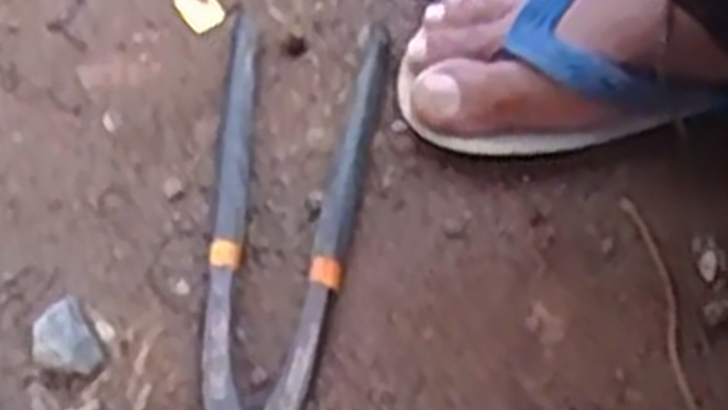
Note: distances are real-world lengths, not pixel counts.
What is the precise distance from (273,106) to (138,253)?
0.276ft

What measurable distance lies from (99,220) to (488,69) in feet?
0.563

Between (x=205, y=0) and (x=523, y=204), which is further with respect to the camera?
(x=205, y=0)

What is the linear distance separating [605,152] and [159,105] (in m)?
0.191

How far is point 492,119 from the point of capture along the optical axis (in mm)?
560

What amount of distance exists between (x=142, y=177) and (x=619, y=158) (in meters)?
0.199

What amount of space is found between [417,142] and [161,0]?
13.7cm

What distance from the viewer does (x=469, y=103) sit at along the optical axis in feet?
1.843

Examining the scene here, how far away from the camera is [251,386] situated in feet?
1.794

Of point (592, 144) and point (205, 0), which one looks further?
point (205, 0)

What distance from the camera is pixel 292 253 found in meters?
0.573

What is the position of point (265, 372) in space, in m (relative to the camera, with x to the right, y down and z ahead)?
(-0.038, 0.066, 0.552)

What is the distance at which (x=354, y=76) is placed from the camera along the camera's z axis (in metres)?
0.604

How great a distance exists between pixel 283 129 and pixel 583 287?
0.144 m

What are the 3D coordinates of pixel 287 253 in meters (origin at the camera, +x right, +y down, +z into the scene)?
(-0.031, 0.020, 0.573)

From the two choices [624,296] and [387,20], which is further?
[387,20]

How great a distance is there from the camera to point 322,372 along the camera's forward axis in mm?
544

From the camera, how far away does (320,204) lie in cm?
56.9

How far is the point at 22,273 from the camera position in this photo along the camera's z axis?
1.890 feet

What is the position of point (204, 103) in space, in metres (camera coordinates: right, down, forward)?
(-0.068, -0.043, 0.606)

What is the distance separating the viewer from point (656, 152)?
56.5 cm
